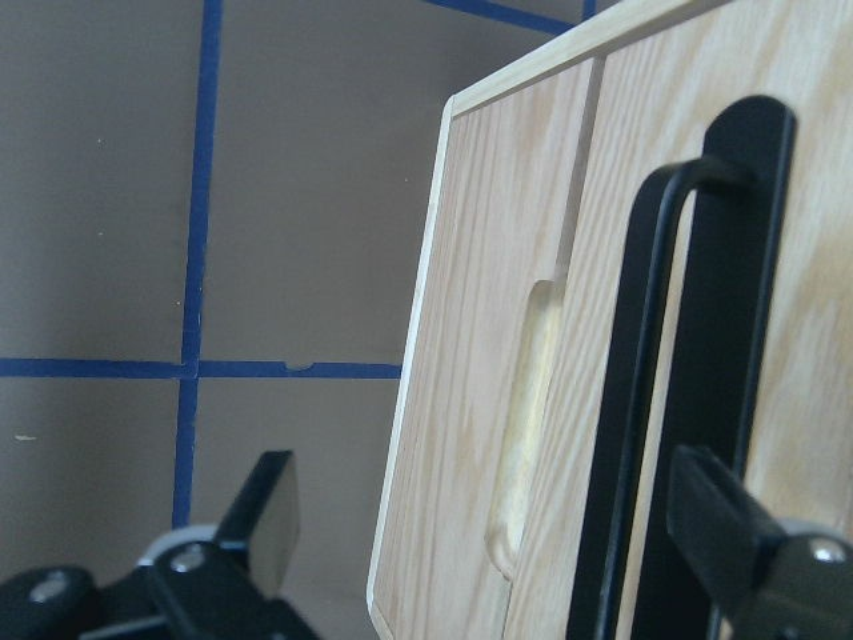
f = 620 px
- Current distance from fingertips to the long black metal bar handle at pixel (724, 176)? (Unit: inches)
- Approx. 4 in.
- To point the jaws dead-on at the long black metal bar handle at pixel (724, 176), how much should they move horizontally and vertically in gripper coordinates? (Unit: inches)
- Right 3 in; up 3 in.
